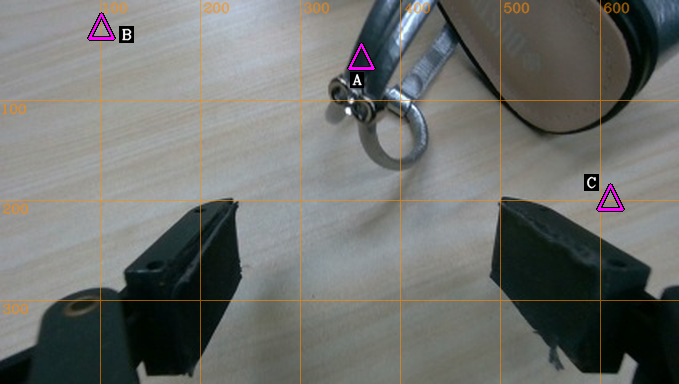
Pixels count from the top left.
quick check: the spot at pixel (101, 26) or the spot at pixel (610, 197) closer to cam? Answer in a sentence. Between the spot at pixel (610, 197) and the spot at pixel (101, 26), the nearer to the camera turns out to be the spot at pixel (610, 197).
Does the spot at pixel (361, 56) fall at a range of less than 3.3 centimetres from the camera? No.
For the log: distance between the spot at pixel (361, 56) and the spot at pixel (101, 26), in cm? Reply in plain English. Straight-line distance, the spot at pixel (361, 56) to the spot at pixel (101, 26): 16.1 centimetres.
